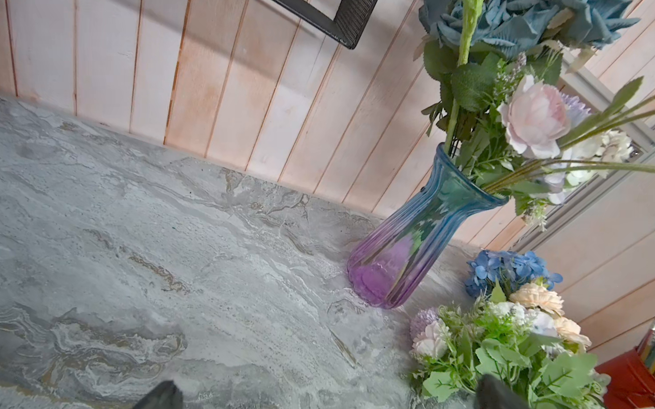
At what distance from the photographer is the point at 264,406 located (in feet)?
0.89

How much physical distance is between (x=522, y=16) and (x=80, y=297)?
0.47 meters

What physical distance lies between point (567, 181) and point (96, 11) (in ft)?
1.87

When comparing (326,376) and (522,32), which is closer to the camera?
(522,32)

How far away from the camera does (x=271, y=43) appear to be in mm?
441

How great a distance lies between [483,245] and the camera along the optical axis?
0.80 m

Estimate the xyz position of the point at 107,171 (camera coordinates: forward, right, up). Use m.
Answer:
(0.381, -0.277, 0.038)

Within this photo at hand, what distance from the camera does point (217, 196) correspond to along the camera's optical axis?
0.44 meters

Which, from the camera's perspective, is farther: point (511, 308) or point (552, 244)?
point (552, 244)

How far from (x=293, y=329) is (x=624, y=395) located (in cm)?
55.3

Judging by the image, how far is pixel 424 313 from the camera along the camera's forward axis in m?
0.42

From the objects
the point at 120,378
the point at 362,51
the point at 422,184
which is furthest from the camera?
the point at 422,184

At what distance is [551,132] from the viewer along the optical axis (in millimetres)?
242

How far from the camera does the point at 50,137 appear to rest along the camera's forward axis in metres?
0.38

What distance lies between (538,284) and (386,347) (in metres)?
0.31

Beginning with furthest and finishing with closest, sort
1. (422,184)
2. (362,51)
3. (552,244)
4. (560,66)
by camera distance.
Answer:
(552,244), (422,184), (362,51), (560,66)

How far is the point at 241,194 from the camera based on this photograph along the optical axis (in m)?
0.47

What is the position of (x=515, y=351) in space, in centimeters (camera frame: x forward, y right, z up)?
(33.2, 21.4, -15.7)

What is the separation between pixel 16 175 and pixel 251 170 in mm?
300

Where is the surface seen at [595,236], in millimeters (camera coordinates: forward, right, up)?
(683, 614, -70)

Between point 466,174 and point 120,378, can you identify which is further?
point 466,174

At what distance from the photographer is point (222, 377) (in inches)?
10.80

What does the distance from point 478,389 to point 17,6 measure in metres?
0.57
